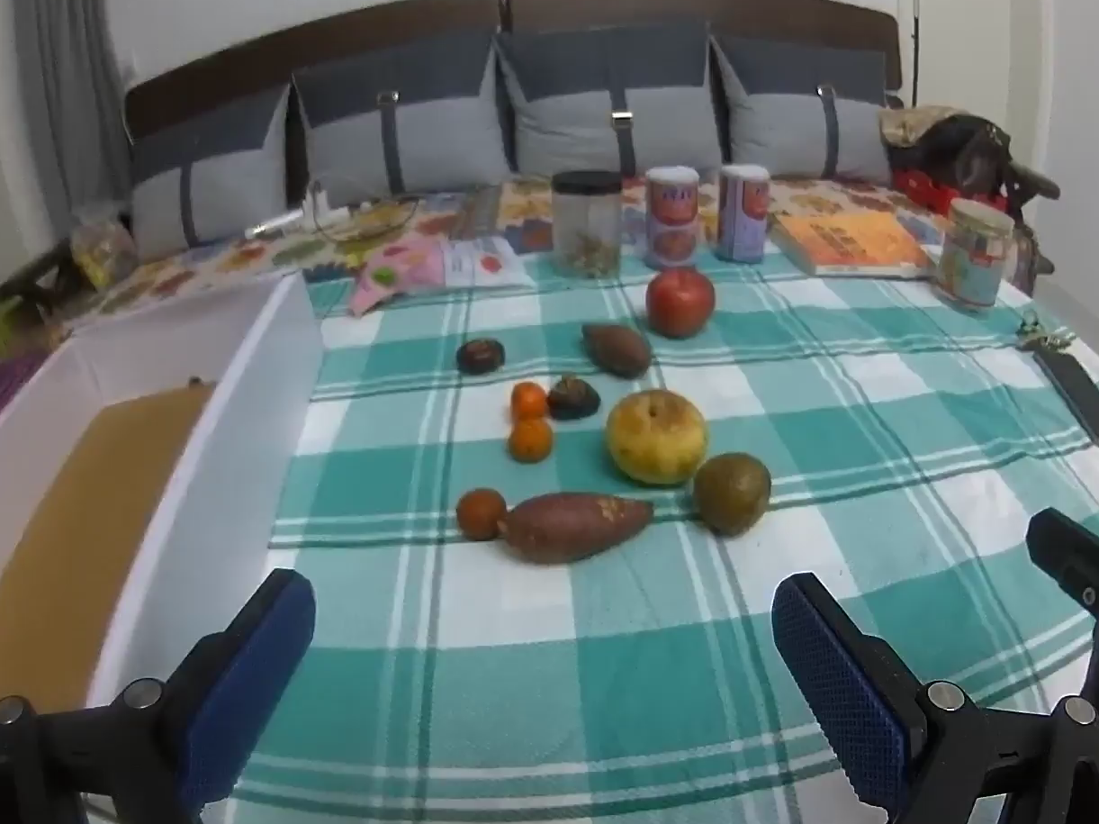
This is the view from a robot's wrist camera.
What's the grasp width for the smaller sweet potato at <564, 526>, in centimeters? About 3.9 cm.
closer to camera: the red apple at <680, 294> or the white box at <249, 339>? The white box.
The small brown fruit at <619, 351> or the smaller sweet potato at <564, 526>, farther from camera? The small brown fruit.
